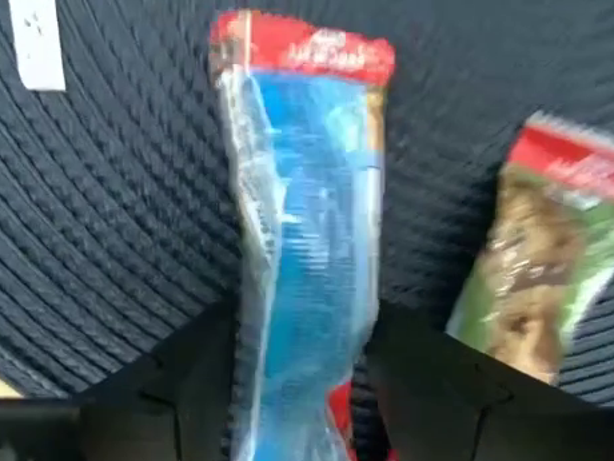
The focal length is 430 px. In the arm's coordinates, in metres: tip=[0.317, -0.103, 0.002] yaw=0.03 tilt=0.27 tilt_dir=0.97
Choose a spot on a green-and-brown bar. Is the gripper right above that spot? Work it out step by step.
Green-and-brown bar: pixel (555, 254)
Spot straight below the gripper: (303, 320)
Offset right in the picture ≈ 0.060 m
Offset up in the picture ≈ 0.017 m
Picture right, in the arm's axes = (cos(yaw), sin(yaw)) = (cos(0.03), sin(0.03)) = (1.000, 0.030)
Picture up, in the arm's axes = (-sin(yaw), cos(yaw)) = (-0.030, 1.000)
Move = offset right * picture right + offset up * picture up = 0.060 * (1.000, 0.030) + 0.017 * (-0.030, 1.000) = (0.059, 0.019) m
Target = tip + move = (0.317, -0.103) + (0.059, 0.019) = (0.376, -0.084) m
Distance to move = sqrt(0.059^2 + 0.019^2) = 0.062 m
Lined up (within 0.02 m)? 0.062 >= 0.02, so no
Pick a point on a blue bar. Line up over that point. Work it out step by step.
Blue bar: pixel (309, 229)
Spot straight below the gripper: (303, 320)
Offset right in the picture ≈ -0.003 m
Offset up in the picture ≈ 0.025 m
Picture right, in the arm's axes = (cos(yaw), sin(yaw)) = (cos(0.03), sin(0.03)) = (1.000, 0.030)
Picture up, in the arm's axes = (-sin(yaw), cos(yaw)) = (-0.030, 1.000)
Move = offset right * picture right + offset up * picture up = -0.003 * (1.000, 0.030) + 0.025 * (-0.030, 1.000) = (-0.004, 0.025) m
Target = tip + move = (0.317, -0.103) + (-0.004, 0.025) = (0.313, -0.078) m
Distance to move = sqrt((-0.004)^2 + 0.025^2) = 0.025 m
Lined up to begin with (within 0.02 m)? 0.025 >= 0.02, so no
